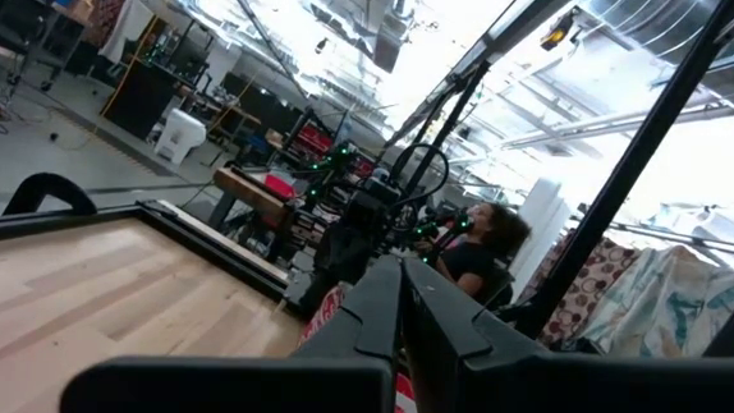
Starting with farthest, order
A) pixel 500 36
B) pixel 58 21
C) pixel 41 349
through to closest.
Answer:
pixel 58 21
pixel 500 36
pixel 41 349

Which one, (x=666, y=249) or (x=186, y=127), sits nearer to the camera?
(x=666, y=249)

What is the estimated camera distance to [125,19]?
199.40 inches

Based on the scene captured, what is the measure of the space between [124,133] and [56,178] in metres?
5.333

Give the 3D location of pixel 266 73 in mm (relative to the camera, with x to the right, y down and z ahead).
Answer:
(-1324, -1753, 5437)

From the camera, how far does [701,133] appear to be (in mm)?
3231

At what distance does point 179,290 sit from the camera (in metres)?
0.592

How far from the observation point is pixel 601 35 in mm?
3227

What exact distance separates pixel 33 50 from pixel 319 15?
314.0 centimetres

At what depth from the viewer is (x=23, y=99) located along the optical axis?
13.695 ft

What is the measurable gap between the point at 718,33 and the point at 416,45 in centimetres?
442.8

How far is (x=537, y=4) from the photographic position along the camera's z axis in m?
2.308

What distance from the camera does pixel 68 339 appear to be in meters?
0.384

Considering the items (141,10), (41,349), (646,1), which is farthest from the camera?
(141,10)

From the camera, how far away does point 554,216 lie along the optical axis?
456.8 centimetres

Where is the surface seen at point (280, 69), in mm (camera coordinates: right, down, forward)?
(-1132, -1793, 5406)

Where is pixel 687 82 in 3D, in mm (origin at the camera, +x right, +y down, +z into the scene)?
(576, -223, 738)

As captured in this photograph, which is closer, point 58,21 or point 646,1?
point 646,1

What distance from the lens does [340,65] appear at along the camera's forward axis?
535.7cm

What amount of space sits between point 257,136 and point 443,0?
2.869 meters

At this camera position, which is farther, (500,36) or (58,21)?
(58,21)

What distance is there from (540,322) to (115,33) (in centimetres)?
597.5

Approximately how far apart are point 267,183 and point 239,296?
145.1 centimetres
